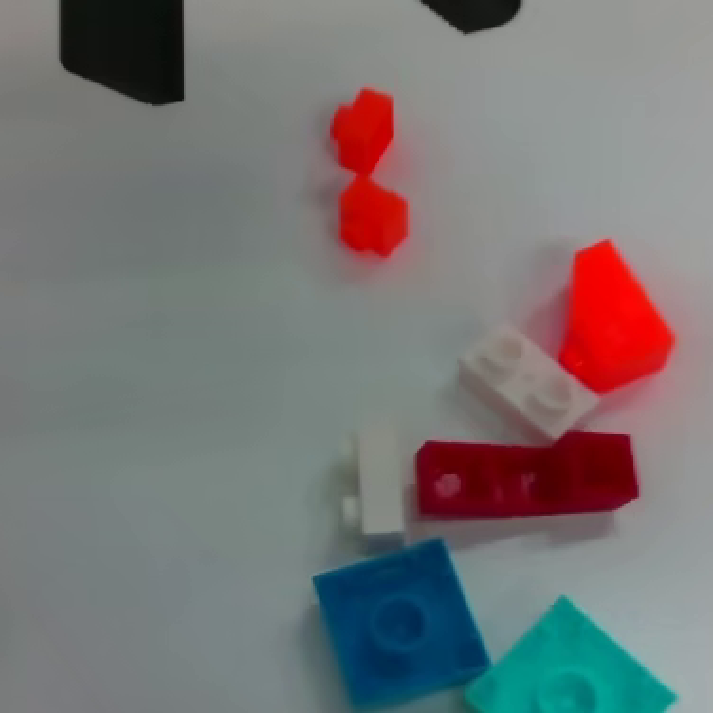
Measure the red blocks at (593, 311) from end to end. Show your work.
True size ≈ 3.1 cm
Edge pixels: (569, 273), (638, 379)
Size in the image = sqrt((638 - 569)^2 + (379 - 273)^2) = 126 px
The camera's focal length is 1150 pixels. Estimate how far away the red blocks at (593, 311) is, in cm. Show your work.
Depth = focal length * true size / size in the image = 1150 * 3.1 / 126 = 28.3 cm
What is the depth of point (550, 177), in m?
0.312
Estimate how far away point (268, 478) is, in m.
0.288
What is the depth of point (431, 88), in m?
0.328
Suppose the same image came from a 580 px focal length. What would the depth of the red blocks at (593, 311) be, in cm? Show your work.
Depth = focal length * true size / size in the image = 580 * 3.1 / 126 = 14.3 cm
